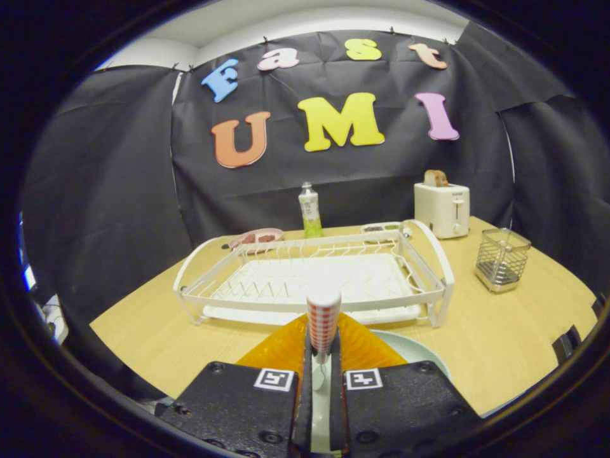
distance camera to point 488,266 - 0.255 meters
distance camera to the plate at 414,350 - 0.168 meters
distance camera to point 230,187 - 0.889 meters
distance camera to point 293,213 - 0.874 meters
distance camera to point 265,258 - 0.547 meters
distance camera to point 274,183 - 0.856 meters
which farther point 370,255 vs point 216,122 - Point 216,122
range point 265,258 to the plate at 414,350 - 0.449 meters
